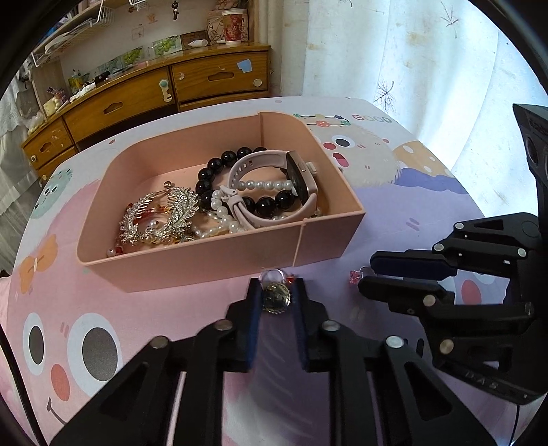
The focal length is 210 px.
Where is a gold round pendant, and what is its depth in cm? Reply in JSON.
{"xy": [276, 299], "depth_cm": 12.2}
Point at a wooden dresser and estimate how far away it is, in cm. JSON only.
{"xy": [171, 89], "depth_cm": 54.7}
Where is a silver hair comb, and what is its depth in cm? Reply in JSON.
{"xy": [160, 212], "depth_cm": 16.0}
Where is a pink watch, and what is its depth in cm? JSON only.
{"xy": [294, 175], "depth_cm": 14.2}
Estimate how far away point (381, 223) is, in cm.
16.3
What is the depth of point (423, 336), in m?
0.108
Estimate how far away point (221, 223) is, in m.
0.149
